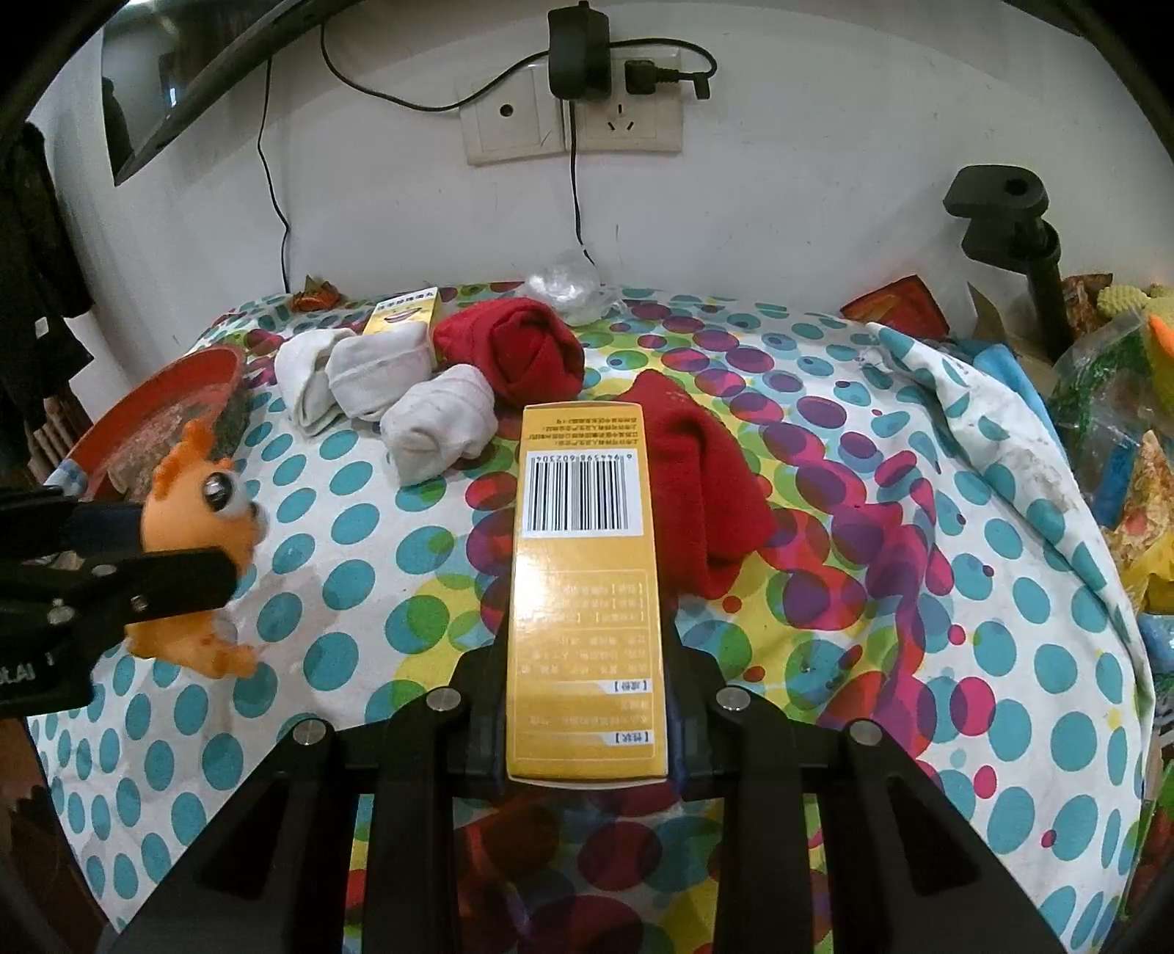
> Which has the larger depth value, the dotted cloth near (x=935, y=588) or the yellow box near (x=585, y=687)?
The dotted cloth.
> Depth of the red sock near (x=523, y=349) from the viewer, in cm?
About 20.3cm.
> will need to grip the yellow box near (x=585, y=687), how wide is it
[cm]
About 2.9cm.
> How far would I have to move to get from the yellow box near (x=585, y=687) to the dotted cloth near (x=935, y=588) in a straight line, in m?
About 0.150m.
